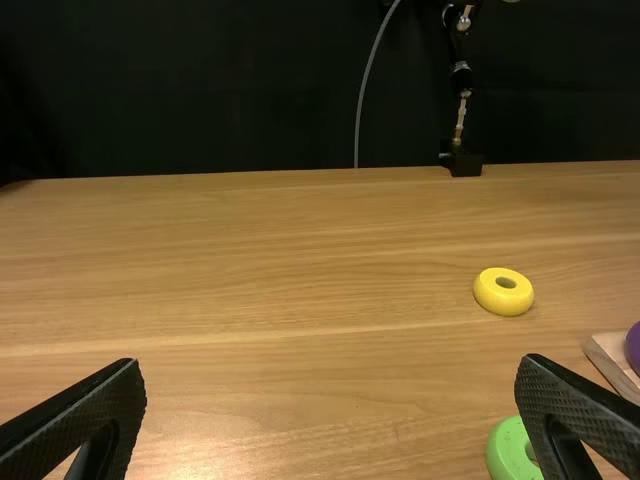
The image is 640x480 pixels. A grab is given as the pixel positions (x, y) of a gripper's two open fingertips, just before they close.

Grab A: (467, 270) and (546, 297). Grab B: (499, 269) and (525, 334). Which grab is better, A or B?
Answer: B

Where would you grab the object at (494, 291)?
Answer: [[460, 285], [545, 311]]

